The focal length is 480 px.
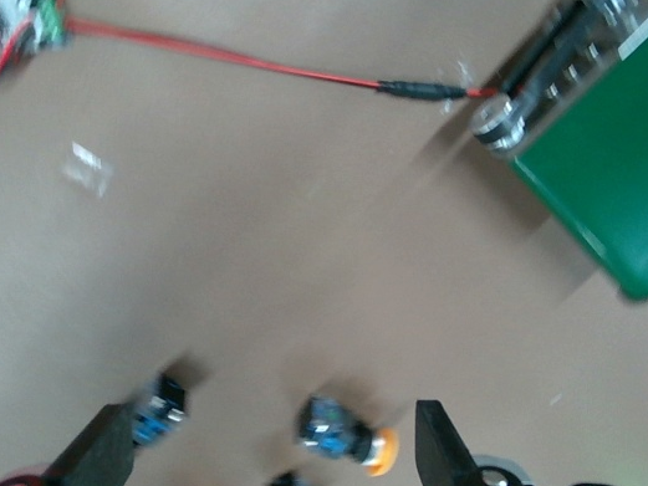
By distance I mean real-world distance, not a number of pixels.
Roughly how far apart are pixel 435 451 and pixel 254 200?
23.5cm

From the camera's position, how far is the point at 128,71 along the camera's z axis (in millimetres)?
288

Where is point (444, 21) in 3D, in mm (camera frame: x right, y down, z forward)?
(77, -142, 307)

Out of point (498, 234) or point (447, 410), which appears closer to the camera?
point (498, 234)

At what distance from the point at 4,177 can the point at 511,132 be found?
313 mm

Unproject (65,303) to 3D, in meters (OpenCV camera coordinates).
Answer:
(-0.186, 0.044, 0.339)

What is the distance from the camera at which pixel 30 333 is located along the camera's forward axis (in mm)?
343

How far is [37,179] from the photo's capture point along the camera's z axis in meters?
0.303

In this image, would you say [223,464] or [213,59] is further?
[223,464]

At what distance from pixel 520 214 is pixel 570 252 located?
0.197ft

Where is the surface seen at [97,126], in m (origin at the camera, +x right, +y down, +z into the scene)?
(-0.143, -0.074, 0.297)

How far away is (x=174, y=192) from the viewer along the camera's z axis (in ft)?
1.055

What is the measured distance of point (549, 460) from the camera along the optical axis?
0.480m

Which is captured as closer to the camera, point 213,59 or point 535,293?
point 213,59

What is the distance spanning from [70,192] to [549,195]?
30.3cm

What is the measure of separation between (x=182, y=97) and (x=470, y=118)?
0.639 feet

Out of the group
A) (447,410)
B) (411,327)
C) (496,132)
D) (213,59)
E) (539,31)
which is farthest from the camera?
(447,410)

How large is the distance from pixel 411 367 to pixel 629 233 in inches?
7.57

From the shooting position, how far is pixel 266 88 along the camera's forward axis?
0.306m

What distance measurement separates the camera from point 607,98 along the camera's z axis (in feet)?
0.894

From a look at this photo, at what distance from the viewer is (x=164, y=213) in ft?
1.070

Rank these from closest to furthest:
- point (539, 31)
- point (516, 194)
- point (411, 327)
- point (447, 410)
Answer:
point (539, 31) < point (516, 194) < point (411, 327) < point (447, 410)

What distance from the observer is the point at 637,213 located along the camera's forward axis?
12.04 inches
